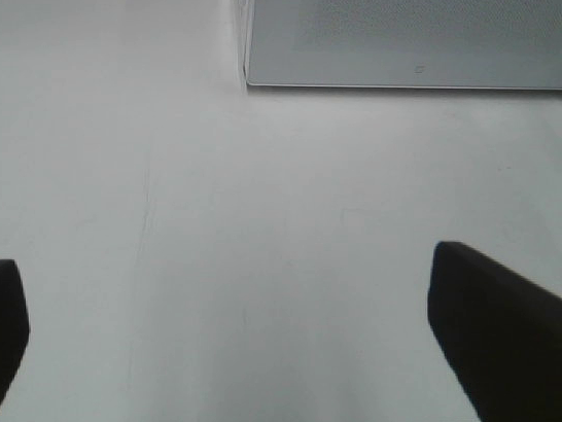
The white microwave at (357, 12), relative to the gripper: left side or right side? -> Hmm, right.
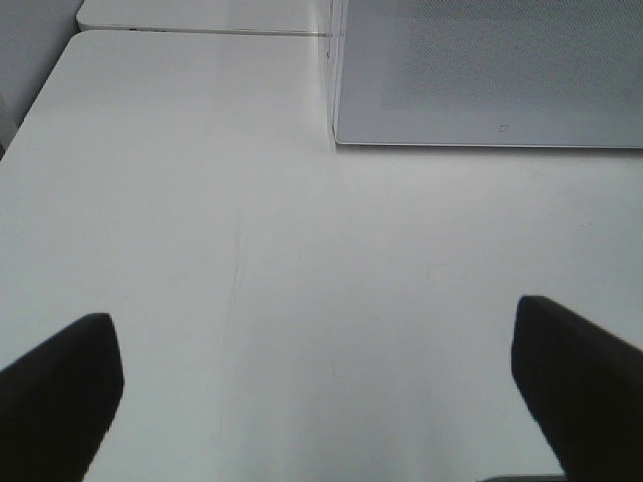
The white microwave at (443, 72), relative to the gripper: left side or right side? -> Hmm, right.
